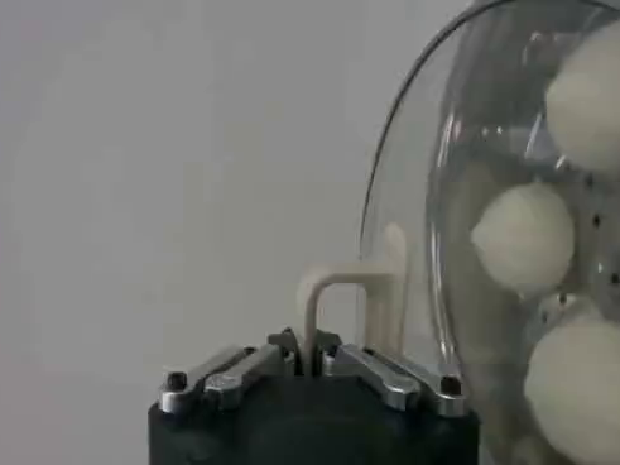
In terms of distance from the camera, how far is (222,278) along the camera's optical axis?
55.0cm

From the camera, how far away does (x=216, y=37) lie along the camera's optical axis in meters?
0.482

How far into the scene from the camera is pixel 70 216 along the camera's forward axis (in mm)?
519

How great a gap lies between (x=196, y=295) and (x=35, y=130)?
0.288 m

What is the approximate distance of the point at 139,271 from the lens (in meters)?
0.542

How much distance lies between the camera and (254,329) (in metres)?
0.569

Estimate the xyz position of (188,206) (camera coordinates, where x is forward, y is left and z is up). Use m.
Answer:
(0.525, 0.156, 0.033)

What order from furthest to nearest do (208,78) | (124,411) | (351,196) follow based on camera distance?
(124,411) → (351,196) → (208,78)

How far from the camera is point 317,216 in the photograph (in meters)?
0.538

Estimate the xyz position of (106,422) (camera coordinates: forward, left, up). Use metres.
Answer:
(0.590, 0.300, -0.280)

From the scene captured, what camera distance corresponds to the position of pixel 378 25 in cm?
49.1

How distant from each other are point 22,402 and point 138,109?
18.01 inches

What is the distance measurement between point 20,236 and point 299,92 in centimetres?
40.8

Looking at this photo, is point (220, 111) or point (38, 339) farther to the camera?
point (38, 339)

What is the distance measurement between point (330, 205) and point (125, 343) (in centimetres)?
34.1

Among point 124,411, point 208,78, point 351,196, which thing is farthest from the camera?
point 124,411

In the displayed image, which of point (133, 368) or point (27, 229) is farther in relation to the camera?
point (133, 368)

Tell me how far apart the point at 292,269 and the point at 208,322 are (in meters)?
0.138

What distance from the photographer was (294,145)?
51.6 centimetres

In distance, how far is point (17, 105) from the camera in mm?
486

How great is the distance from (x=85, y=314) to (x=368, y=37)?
511 millimetres

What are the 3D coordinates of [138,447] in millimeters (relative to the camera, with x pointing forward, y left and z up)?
(600, 256, -321)

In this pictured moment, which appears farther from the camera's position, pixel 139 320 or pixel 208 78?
pixel 139 320
